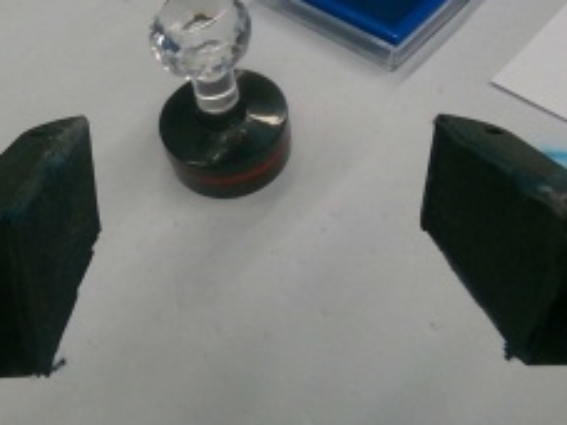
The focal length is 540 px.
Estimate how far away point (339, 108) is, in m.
0.24
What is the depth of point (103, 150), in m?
0.25
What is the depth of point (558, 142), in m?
0.21
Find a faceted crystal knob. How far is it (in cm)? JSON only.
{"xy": [202, 23], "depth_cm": 17.5}
